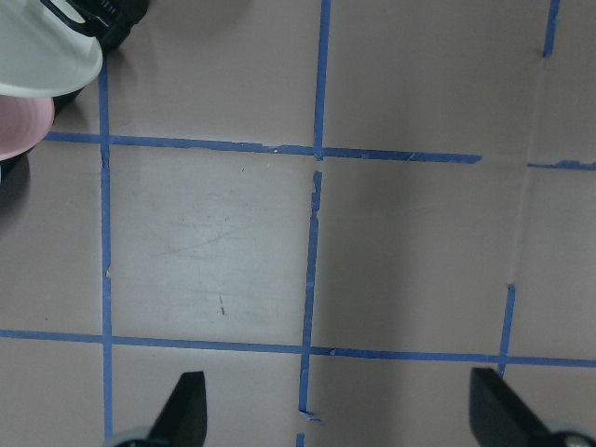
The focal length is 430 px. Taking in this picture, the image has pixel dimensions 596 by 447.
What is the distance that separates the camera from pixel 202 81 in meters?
0.477

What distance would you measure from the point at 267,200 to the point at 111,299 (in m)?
0.225

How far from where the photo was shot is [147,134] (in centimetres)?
48.7

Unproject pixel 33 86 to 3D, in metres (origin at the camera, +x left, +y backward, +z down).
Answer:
(0.233, -0.371, -0.118)

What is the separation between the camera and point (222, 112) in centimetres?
48.3

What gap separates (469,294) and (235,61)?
15.08 inches

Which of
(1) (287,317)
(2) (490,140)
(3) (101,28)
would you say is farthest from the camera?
(1) (287,317)

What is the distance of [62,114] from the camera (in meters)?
0.483

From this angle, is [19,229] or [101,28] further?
[19,229]

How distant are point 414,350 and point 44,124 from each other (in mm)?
485

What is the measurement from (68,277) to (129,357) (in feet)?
0.399

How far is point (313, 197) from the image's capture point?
499mm

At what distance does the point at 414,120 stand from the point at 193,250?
0.296 meters

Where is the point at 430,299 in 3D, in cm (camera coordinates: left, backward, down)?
(-15.5, -51.8, 9.2)

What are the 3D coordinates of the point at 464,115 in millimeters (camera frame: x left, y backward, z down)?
(-181, -480, -119)

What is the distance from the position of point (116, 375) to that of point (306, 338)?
242mm

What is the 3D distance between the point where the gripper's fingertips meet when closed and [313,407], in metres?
0.421

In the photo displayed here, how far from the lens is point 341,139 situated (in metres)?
0.487

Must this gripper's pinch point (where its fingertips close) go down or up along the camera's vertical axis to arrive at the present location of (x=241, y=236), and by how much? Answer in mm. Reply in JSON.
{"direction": "up", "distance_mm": 43}

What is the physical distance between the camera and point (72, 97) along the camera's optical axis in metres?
0.476

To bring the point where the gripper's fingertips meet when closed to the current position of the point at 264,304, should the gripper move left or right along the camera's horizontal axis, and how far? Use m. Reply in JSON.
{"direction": "left", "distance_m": 0.057}

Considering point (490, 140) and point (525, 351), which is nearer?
point (490, 140)

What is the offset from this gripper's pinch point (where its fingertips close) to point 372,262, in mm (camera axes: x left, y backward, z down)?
(-71, -351, -12)

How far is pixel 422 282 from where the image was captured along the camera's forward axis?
0.515 m

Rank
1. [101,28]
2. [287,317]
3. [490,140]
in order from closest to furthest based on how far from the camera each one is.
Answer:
[101,28] → [490,140] → [287,317]

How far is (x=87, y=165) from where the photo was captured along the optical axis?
49.3 centimetres
